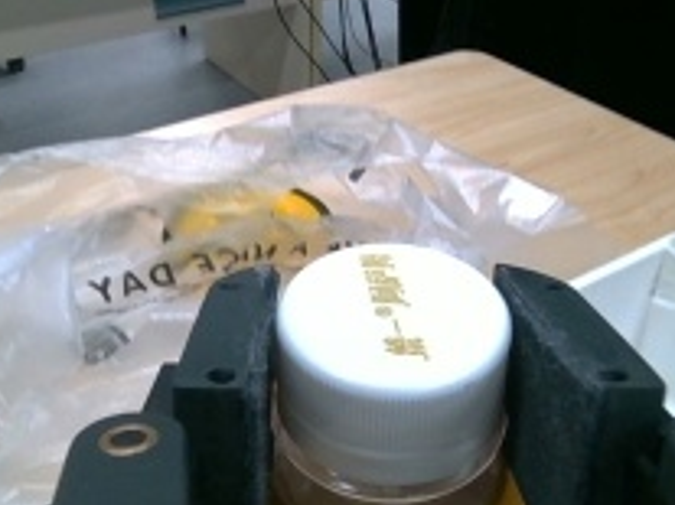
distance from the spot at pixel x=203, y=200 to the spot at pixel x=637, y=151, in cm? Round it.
Roughly 35 cm in a straight line.
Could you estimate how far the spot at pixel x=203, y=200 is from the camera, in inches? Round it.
The camera is 14 in from the spot at pixel x=203, y=200.
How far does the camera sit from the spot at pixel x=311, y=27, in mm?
The depth is 1728 mm.
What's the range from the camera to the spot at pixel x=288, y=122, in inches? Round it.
I'd estimate 15 in.
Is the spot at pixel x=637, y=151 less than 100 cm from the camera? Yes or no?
Yes
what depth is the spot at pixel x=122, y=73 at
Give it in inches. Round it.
Its depth is about 83 in.
